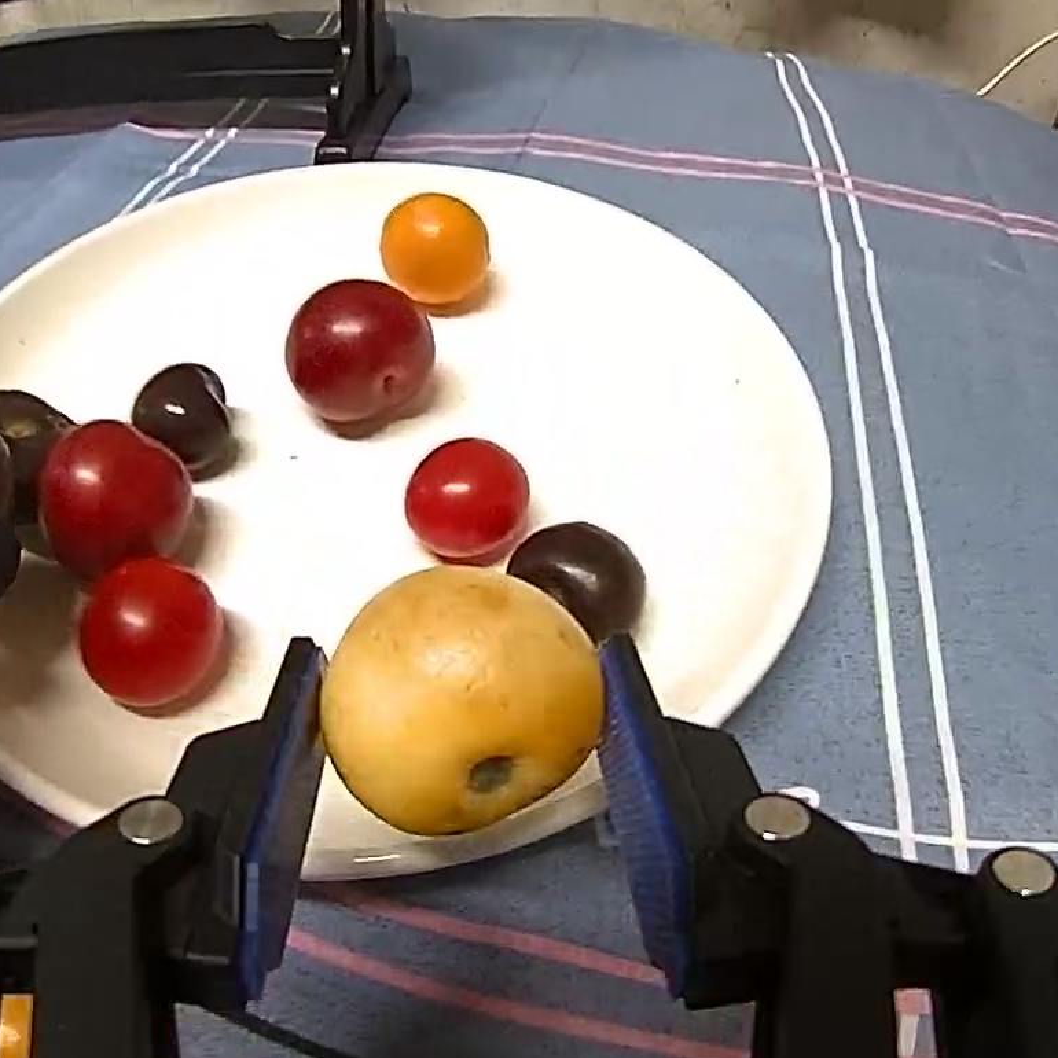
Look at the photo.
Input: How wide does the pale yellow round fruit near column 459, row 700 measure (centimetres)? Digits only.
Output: 3.7
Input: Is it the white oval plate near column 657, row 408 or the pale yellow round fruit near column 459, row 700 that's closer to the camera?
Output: pale yellow round fruit
